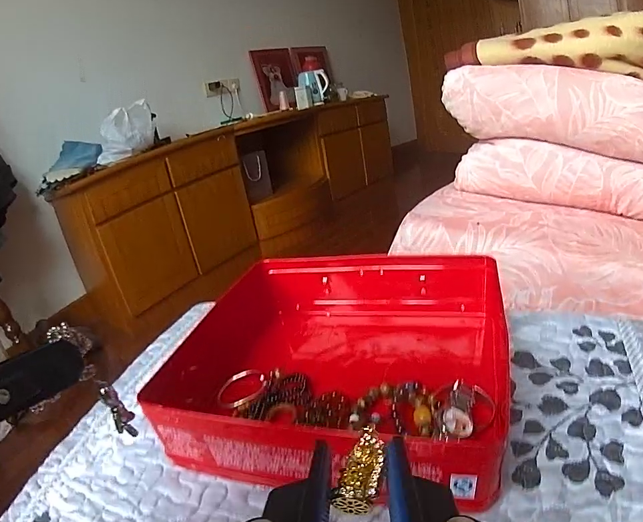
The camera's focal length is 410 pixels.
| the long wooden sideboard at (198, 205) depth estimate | 1.77 meters. |
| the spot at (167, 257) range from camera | 1.68 meters. |
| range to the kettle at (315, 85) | 2.34 meters. |
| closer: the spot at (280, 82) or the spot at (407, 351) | The spot at (407, 351). |
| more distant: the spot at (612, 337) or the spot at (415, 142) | The spot at (415, 142). |
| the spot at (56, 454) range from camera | 0.31 meters. |
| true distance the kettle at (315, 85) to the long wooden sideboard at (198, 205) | 1.11 meters. |
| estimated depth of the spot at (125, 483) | 0.27 meters. |
